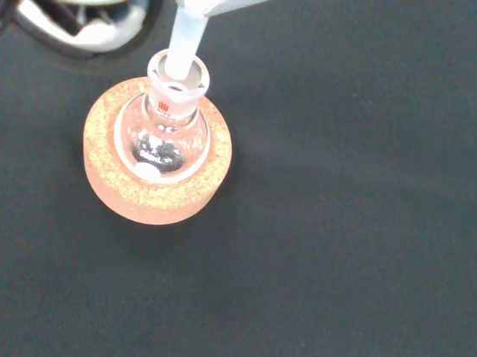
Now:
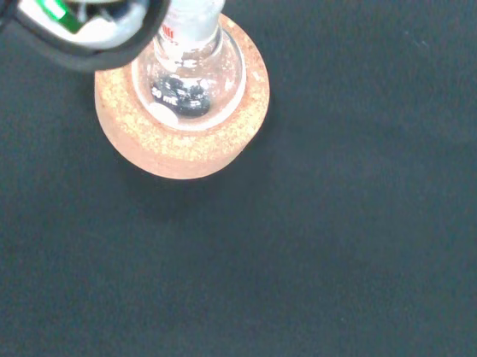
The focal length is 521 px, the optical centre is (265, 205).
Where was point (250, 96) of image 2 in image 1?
[215, 153]
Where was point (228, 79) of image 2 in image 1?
[197, 140]
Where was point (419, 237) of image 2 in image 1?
[370, 270]
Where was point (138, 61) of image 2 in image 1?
[121, 127]
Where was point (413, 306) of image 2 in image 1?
[366, 331]
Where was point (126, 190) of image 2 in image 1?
[111, 236]
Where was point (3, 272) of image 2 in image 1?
[4, 309]
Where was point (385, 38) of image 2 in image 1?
[336, 100]
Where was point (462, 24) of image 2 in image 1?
[404, 85]
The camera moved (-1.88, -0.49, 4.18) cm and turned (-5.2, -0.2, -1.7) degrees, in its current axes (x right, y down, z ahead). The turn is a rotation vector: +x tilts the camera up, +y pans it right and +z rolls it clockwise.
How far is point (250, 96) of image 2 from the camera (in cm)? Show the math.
In image 1: (215, 153)
Lens distortion: small
With the camera's turn undone = (215, 153) rotated by (5.2, 0.2, 1.7) degrees = (218, 103)
Parallax in x = 218 - 250 = -32 px
Pixels from centre = 218 - 265 = -47 px
Depth = (focal length × move right - pixels from centre × move ahead) / parallax = (521 × (-1.88) - (-47) × 4.18) / (-32) = (-979.48 - (-196.46)) / (-32) = -783.02 / (-32) = 24.5 cm
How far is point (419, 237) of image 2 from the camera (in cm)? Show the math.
In image 1: (370, 270)
Lens distortion: small
With the camera's turn undone = (370, 270) rotated by (5.2, 0.2, 1.7) degrees = (370, 226)
Parallax in x = 370 - 419 = -49 px
Pixels from centre = 370 - 265 = 105 px
Depth = (focal length × move right - pixels from centre × move ahead) / parallax = (521 × (-1.88) - 105 × 4.18) / (-49) = (-979.48 - 438.9) / (-49) = -1418.38 / (-49) = 28.9 cm
